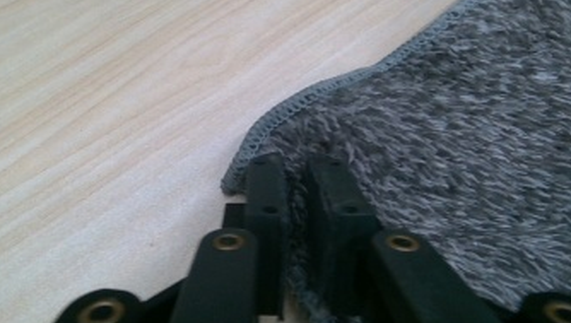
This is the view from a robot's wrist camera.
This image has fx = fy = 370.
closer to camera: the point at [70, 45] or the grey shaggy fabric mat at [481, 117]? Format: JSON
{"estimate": "grey shaggy fabric mat at [481, 117]"}
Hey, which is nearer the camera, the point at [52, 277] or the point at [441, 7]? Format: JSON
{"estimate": "point at [52, 277]"}
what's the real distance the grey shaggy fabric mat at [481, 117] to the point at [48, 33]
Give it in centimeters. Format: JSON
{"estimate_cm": 15.6}
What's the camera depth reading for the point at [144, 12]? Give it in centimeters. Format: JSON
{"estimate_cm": 14.5}
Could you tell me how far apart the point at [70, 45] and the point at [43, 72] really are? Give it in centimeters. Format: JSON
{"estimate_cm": 1.5}
